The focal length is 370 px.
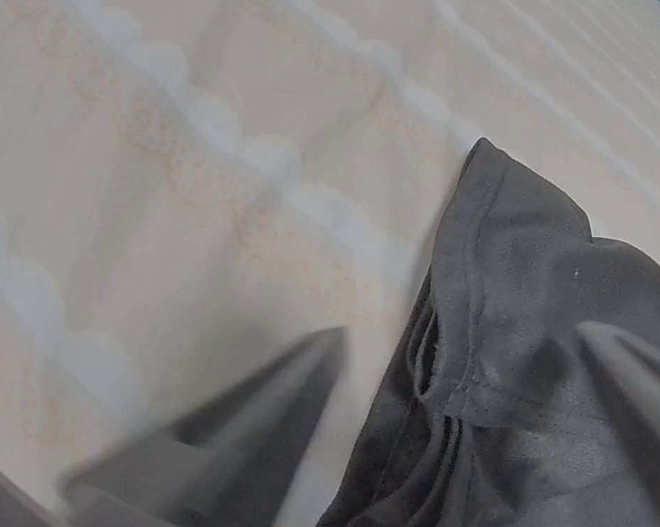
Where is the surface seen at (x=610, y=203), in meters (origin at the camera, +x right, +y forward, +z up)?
(0.162, 0.171, 0.027)

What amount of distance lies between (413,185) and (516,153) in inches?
2.73

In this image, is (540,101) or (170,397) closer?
(170,397)

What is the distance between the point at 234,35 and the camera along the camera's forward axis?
135 mm

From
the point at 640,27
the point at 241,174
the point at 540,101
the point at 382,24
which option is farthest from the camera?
the point at 640,27

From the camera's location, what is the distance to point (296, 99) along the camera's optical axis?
136 millimetres

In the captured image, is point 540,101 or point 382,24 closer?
point 382,24

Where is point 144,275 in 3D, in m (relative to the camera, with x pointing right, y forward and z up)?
(-0.052, 0.106, -0.005)

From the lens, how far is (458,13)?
0.616 feet

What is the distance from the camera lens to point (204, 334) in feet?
0.350

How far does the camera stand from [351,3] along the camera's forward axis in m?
0.161

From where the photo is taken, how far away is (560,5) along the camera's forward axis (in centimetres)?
25.1

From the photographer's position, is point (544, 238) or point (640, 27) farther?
point (640, 27)

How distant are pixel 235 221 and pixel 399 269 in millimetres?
55

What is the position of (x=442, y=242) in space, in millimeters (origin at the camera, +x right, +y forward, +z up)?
(39, 127, 7)

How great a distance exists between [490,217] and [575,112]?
14.6 centimetres

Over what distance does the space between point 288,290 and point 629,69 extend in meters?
0.398

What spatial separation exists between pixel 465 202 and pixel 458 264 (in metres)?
0.026

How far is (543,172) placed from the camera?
0.534ft

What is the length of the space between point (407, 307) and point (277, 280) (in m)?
0.043

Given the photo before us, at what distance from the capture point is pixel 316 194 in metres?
0.127

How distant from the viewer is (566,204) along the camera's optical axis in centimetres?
13.7

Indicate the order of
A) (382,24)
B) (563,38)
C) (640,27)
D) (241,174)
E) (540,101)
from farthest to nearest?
(640,27) > (563,38) > (540,101) > (382,24) > (241,174)
